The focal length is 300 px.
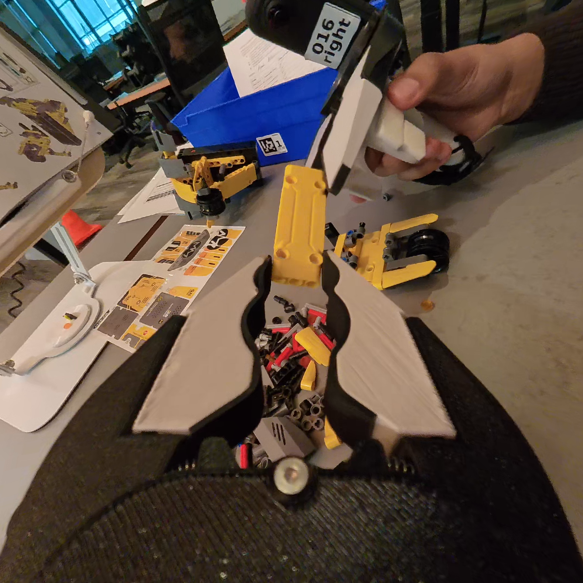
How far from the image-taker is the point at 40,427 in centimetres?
29.8

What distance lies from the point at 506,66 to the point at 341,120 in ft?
0.501

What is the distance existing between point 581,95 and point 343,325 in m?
0.313

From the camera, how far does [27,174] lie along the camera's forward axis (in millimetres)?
266

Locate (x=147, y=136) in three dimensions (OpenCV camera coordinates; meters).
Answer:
(-1.876, -2.042, 3.904)

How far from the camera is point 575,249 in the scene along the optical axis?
199 mm

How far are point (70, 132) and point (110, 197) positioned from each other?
3.464 metres

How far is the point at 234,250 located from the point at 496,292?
267 mm

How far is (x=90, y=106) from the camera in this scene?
13.38 inches

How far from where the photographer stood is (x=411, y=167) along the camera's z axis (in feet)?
0.752

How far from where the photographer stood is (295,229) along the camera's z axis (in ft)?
0.487

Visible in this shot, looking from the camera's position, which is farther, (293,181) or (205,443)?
(293,181)

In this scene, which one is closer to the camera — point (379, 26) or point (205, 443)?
point (205, 443)

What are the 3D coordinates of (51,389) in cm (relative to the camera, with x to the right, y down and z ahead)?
(-25.7, 10.5, 32.7)

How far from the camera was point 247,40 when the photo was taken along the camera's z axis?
529mm

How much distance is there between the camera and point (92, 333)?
1.190 feet

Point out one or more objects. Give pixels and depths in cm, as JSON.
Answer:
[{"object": "grey table", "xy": [536, 316], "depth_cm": 18.4}, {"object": "long yellow plastic panel", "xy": [300, 224], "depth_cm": 15.0}, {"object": "blue bin", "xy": [249, 124], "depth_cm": 40.7}, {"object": "stand", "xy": [45, 370], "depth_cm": 35.1}]
